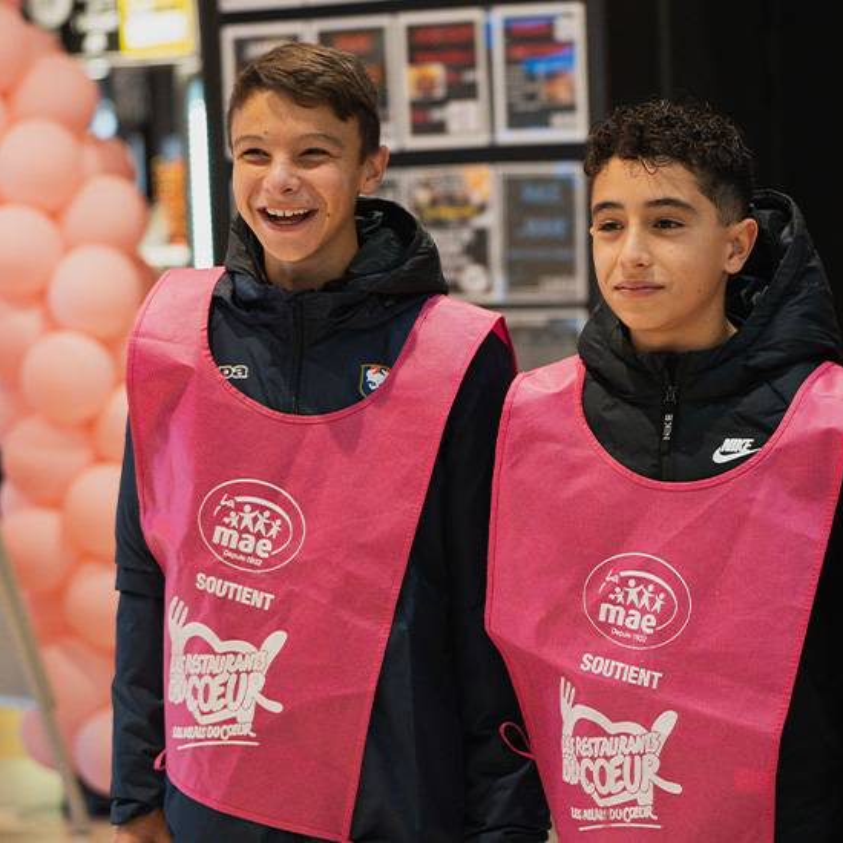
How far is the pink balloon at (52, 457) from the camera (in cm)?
455.1
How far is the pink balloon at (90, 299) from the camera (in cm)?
450.8
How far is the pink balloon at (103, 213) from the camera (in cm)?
459.4
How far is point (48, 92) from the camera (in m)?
4.602
